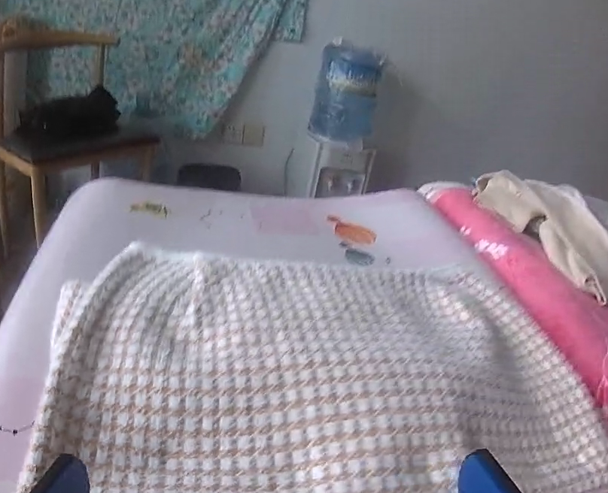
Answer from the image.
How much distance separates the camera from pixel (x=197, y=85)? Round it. 6 ft
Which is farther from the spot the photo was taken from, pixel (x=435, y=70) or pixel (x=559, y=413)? pixel (x=435, y=70)
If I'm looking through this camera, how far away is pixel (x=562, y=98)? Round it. 7 ft
